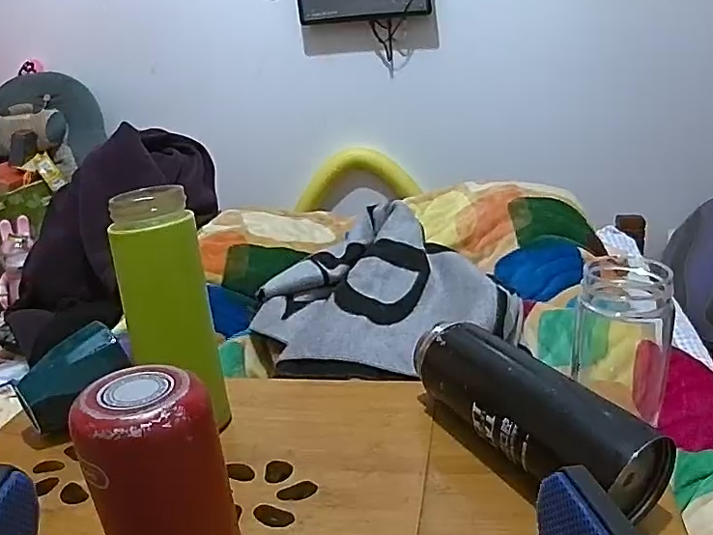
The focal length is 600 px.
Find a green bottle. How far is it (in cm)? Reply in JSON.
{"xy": [153, 238], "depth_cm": 37.9}
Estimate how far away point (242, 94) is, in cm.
186.9
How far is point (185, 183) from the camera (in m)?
1.20
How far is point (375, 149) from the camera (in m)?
1.85
